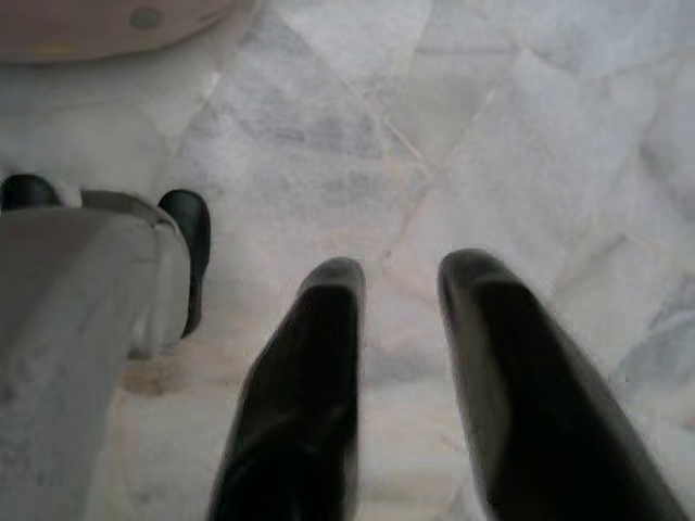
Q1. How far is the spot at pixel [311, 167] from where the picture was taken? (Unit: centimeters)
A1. About 60.2cm

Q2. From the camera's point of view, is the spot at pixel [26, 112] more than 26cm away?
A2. Yes

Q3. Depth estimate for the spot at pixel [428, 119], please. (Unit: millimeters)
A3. About 618mm

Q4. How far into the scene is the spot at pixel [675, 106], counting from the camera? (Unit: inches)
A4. About 27.2in

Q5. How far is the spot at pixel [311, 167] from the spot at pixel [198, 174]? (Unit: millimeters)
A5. About 149mm

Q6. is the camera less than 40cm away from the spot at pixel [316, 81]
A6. No

